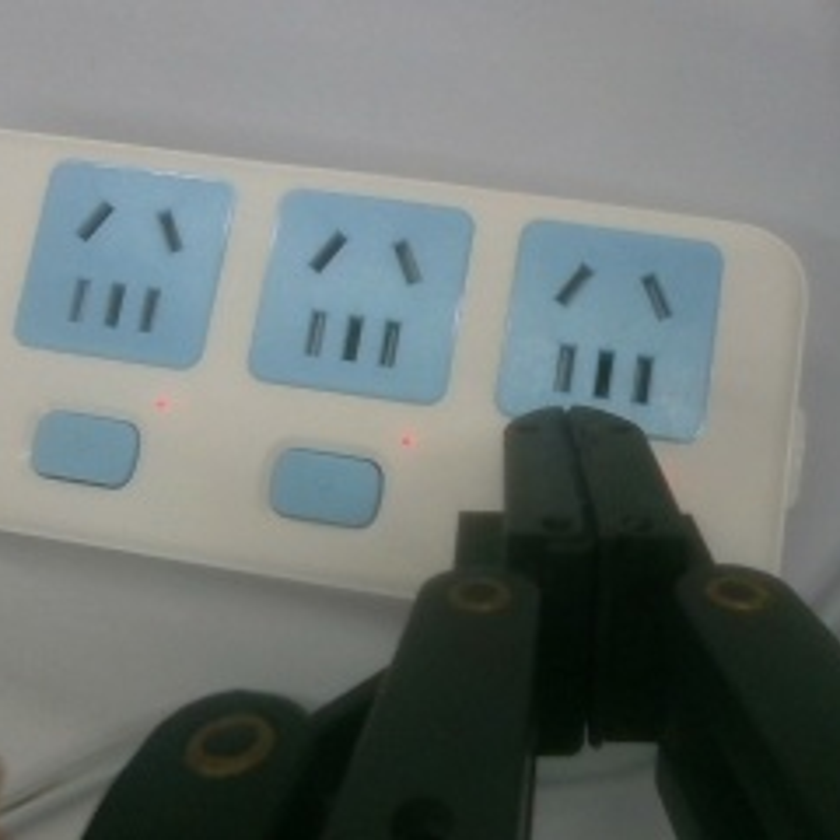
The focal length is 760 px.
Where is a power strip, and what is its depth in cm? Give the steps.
Pixel: (187, 358)
Edges: (286, 576), (338, 174)
Span in pixels = √((338 - 286)² + (576 - 174)²) = 405 px
Actual span ≈ 6.9 cm
Depth = focal length × actual span / span in pixels = 760 × 6.9 / 405 = 12.9 cm
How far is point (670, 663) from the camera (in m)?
0.074
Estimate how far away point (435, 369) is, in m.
0.126
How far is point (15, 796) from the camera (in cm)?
14.7
